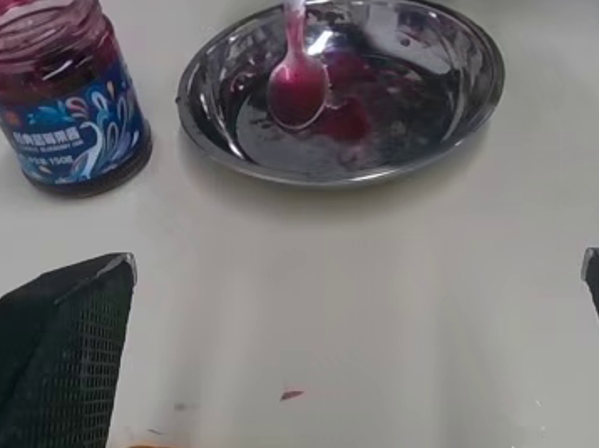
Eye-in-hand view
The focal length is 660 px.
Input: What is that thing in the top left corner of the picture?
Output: It's a glass jar of blueberry jam with a blue label.
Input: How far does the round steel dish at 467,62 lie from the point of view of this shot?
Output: 28.6 cm
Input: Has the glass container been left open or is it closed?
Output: Open, with no lid on
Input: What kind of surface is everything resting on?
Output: A plain white tabletop
